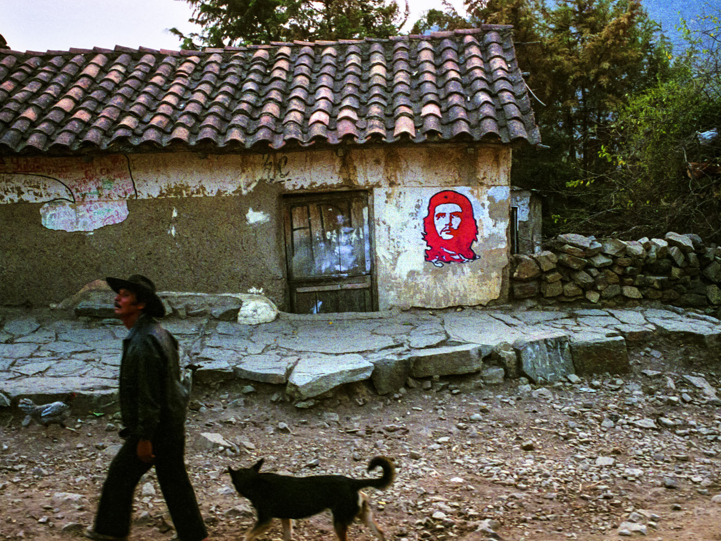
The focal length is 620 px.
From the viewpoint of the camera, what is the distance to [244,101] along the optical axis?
7.43m

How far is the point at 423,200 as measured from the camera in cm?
722

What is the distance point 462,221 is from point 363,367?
242 centimetres

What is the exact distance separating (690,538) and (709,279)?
4.77 meters

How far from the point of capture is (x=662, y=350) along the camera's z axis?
255 inches

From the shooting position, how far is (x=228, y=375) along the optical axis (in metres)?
5.73

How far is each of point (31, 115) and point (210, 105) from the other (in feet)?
6.51

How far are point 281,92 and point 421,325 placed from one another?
11.0 feet

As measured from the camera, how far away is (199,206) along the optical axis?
7.22 meters

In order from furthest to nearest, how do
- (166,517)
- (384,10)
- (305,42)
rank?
1. (384,10)
2. (305,42)
3. (166,517)

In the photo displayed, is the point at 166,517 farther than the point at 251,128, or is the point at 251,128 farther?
the point at 251,128

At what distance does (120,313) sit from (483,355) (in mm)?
3716

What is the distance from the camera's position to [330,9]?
56.2 ft

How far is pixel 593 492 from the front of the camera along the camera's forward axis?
425cm

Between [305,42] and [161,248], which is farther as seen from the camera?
[305,42]

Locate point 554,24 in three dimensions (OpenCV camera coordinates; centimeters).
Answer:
(534, -676, 1707)

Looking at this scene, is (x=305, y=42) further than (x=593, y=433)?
Yes

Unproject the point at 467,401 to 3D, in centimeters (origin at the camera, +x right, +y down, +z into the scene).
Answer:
(100, 121, 577)

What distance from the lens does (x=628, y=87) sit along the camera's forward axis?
16317mm

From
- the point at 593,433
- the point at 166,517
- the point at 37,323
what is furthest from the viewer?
the point at 37,323

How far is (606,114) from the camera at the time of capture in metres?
16.4

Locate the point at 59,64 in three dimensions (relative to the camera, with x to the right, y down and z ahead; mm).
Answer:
(-4063, -2775, 8435)

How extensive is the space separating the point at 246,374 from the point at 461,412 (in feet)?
6.48
